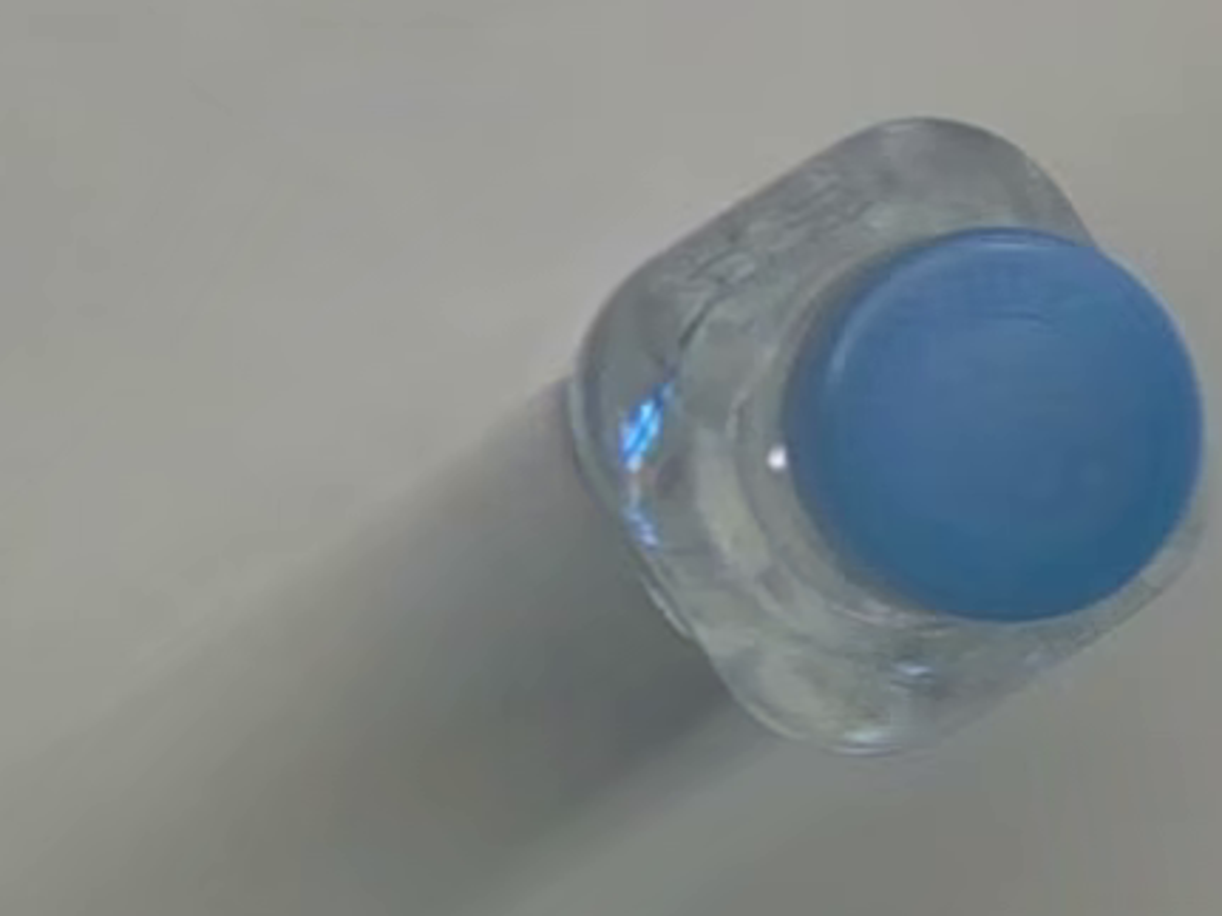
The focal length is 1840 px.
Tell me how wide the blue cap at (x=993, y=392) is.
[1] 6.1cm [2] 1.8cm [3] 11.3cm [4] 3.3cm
4
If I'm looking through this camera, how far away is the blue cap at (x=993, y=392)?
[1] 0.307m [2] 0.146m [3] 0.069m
2
